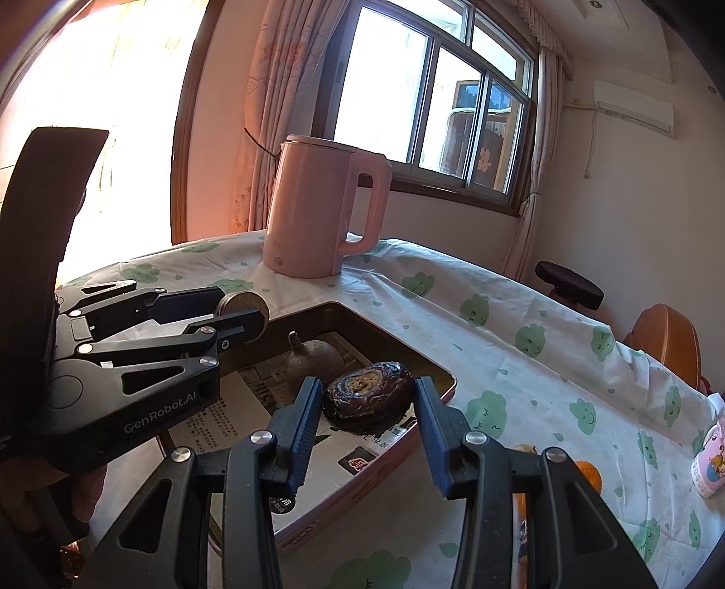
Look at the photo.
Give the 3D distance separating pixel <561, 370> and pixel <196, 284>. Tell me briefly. Roughly 51cm.
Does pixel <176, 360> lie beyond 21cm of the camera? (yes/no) No
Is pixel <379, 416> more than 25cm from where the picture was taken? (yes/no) No
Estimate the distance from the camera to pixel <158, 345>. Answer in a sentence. I'd estimate 9cm.
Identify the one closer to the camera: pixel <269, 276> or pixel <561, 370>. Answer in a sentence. Pretty sure it's pixel <561, 370>.
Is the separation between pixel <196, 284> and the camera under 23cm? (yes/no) No
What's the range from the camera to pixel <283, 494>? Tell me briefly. Somewhere near 6cm.
